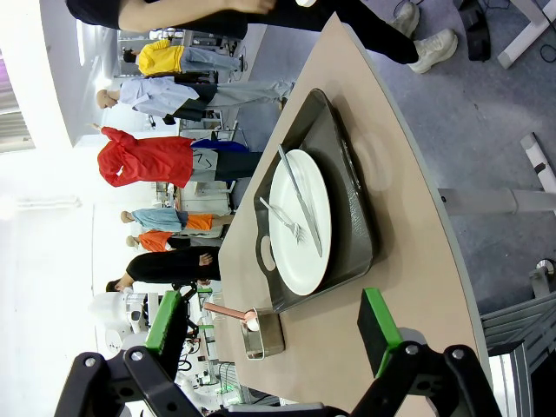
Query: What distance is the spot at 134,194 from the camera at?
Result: About 456.5 centimetres
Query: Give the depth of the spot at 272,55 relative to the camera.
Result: About 299.9 centimetres
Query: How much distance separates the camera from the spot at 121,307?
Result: About 69.1 centimetres
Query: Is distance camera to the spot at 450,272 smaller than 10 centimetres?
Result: No
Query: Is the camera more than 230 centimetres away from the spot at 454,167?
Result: No
